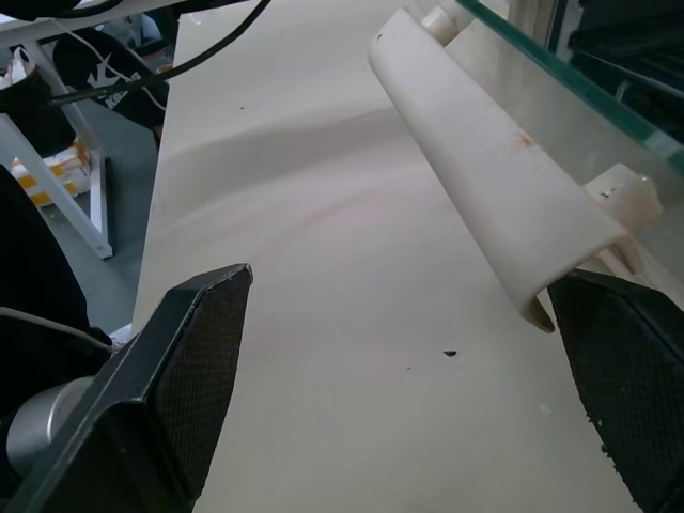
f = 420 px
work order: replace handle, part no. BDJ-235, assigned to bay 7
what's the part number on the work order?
the part number is BDJ-235.
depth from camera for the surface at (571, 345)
8.8 centimetres
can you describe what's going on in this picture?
a gripper with black textured fingers is reaching toward a white, curved handle-like piece attached to a clear panel with a greenish edge. below it is a plain off-white surface with a few dark specks. off to the left there's a grey floor with some cables, a dark bag-like item and a white and yellow package.
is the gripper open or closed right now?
it's wide open
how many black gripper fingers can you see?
there are two black gripper fingers, one on each side.
